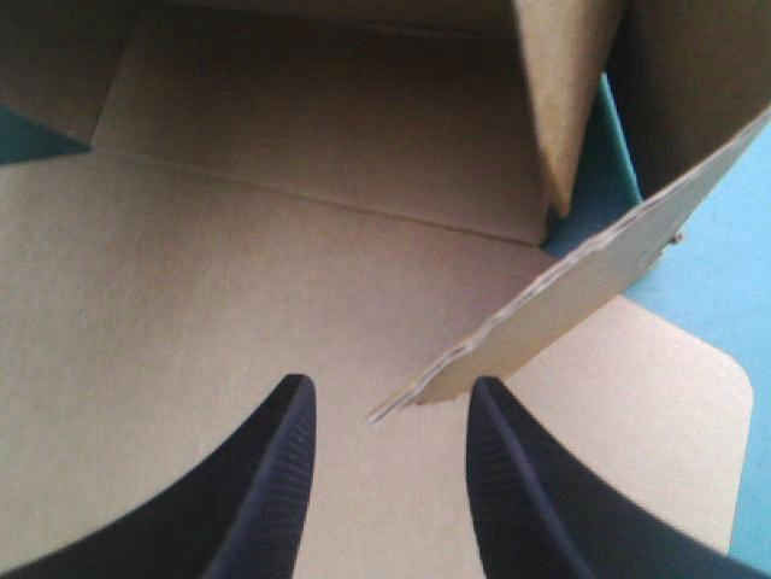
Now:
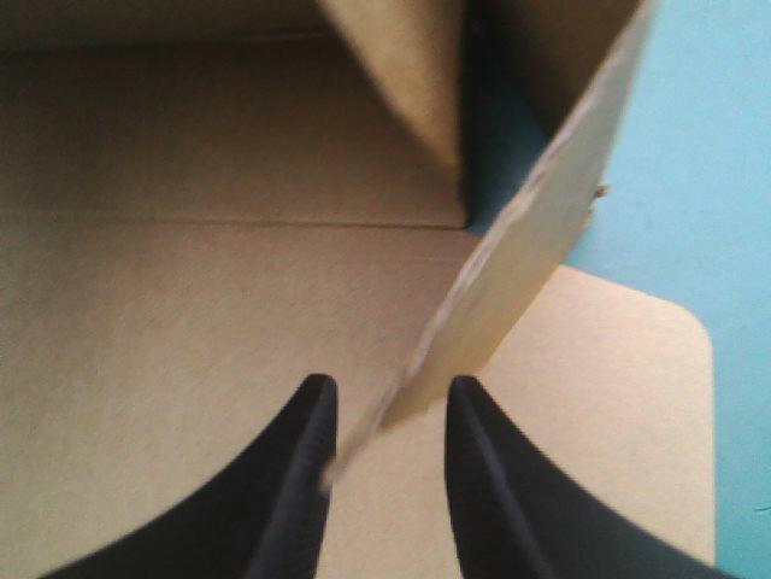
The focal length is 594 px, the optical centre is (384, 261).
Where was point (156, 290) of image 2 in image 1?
[243, 251]
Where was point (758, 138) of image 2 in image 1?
out of view
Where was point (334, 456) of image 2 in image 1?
on the gripper
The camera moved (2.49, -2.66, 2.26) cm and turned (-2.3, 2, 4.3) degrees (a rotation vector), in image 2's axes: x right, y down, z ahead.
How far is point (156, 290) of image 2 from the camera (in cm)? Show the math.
Same point in image 1: (243, 251)
Lens distortion: small
With the camera's turn undone = (243, 251) rotated by (2.3, -2, -4.3) degrees = (219, 238)
Shift in x = 219 − 156 = 63 px
Pixels from centre = 219 − 384 = -165 px
Depth = (focal length × move right − pixels from centre × move ahead) ÷ shift = (594 × 2.49 − (-165) × 2.26) ÷ 63 = (1479.06 − (-372.9)) ÷ 63 = 1851.96 ÷ 63 = 29.4 cm
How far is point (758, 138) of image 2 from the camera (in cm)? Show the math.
Same point in image 1: out of view, so can't triangulate
Estimated depth ≈ 24.0 cm
